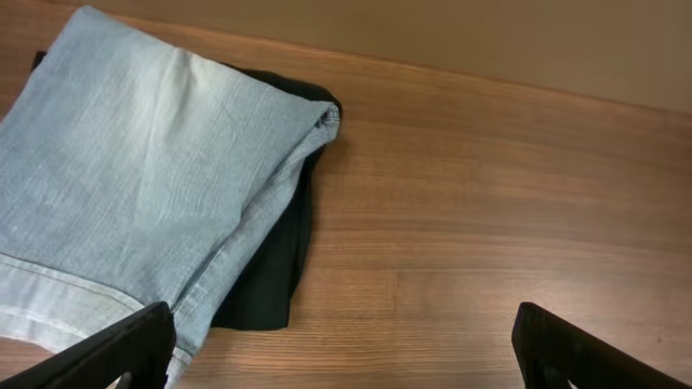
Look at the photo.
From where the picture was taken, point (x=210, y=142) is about 31.5 centimeters away.
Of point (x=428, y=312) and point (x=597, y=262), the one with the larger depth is point (x=597, y=262).
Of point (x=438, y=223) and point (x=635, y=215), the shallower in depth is point (x=438, y=223).
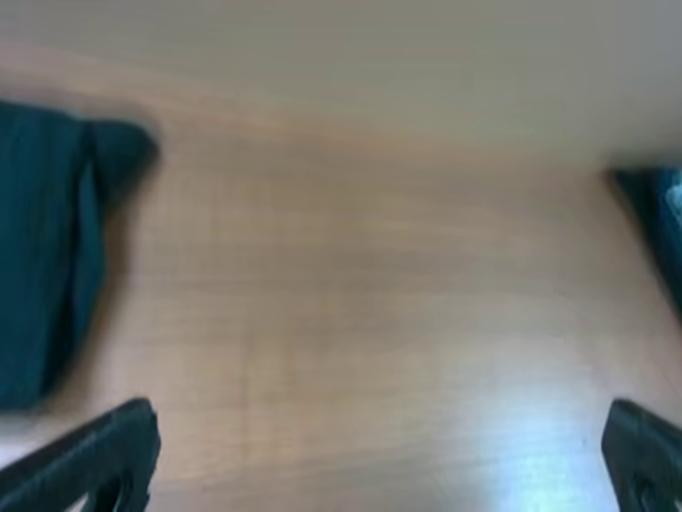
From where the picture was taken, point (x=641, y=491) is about 7.8 centimeters away.
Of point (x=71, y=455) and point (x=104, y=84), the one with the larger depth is point (x=104, y=84).
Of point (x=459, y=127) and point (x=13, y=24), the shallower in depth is point (x=13, y=24).
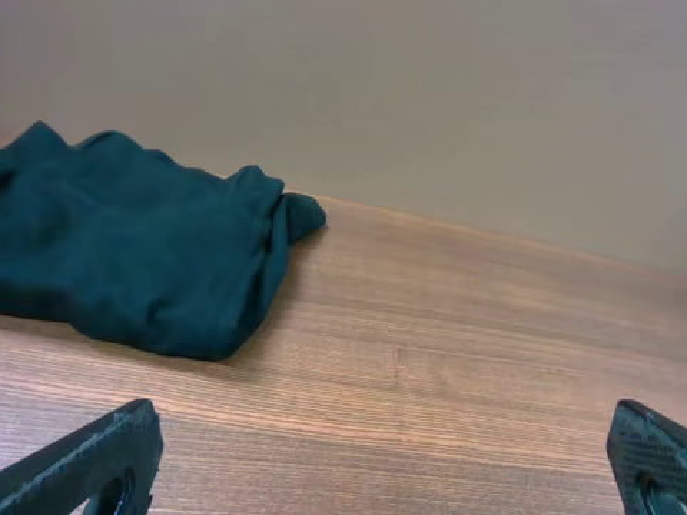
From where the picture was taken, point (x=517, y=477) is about 29.6 centimeters away.
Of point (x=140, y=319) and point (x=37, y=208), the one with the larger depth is point (x=37, y=208).
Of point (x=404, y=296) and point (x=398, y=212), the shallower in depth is point (x=404, y=296).
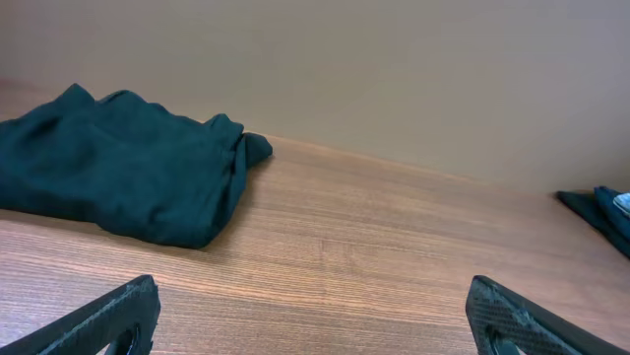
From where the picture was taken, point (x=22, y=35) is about 50.1 centimeters away.
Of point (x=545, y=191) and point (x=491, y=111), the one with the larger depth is point (x=545, y=191).
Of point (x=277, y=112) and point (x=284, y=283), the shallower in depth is point (x=284, y=283).
